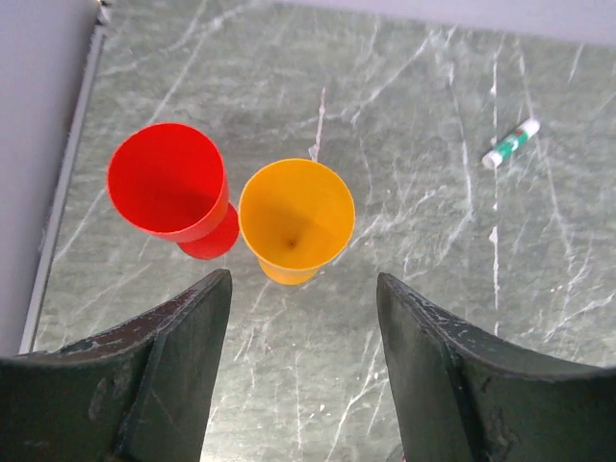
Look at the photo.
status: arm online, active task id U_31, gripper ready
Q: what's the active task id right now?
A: the active task id is U_31.
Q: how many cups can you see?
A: two cups
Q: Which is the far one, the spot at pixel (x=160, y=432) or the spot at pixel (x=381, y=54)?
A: the spot at pixel (x=381, y=54)
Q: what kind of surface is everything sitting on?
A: a grey marbled surface with white veins
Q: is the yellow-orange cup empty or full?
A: it looks empty.
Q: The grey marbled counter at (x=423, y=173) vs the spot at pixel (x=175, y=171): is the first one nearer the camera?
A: no
